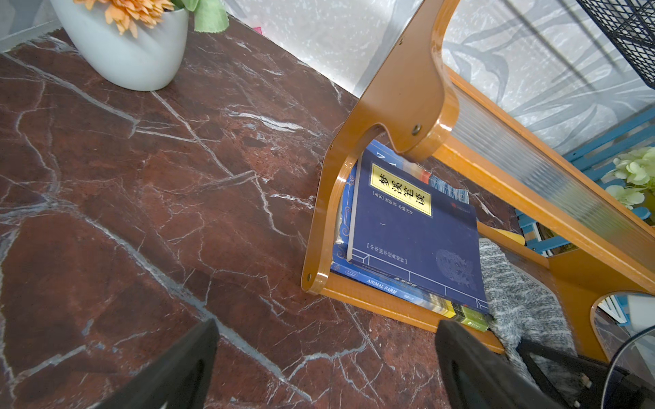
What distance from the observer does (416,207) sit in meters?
0.273

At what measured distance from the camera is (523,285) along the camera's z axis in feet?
1.074

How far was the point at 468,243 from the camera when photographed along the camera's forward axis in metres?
0.287

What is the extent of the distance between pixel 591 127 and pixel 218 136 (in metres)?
0.713

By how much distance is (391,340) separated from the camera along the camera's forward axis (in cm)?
23.3

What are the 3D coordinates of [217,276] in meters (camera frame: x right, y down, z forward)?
(-0.088, 0.056, 0.187)

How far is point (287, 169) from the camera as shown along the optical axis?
0.279 meters

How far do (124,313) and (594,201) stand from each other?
0.466 metres

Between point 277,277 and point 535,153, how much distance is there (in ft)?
0.936

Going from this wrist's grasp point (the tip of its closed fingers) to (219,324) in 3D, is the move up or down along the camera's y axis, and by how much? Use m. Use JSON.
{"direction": "down", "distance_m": 0.035}

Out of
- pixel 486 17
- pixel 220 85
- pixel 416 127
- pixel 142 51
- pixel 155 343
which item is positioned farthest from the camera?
pixel 486 17

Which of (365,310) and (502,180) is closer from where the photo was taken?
(502,180)

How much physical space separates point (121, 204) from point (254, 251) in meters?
0.108

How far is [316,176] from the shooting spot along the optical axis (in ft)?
0.978

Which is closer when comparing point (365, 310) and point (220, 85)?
point (365, 310)

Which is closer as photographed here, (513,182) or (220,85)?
(513,182)

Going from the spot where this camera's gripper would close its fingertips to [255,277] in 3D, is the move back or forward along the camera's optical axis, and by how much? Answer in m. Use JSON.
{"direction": "forward", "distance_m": 0.105}

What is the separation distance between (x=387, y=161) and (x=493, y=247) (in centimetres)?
20.2

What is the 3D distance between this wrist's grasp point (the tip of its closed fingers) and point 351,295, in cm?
11.6

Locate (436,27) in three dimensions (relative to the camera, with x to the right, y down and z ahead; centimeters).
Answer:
(7.8, -11.7, 16.2)

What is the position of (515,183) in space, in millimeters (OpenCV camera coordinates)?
(117, -11, 141)

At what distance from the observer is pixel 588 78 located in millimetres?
415

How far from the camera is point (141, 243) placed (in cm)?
17.4

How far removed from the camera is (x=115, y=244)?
6.54 inches

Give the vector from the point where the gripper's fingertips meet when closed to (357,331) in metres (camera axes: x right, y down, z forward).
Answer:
(0.030, 0.065, 0.125)

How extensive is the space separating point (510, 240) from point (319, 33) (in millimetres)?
496

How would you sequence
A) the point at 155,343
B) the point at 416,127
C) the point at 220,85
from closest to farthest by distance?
the point at 416,127 → the point at 155,343 → the point at 220,85
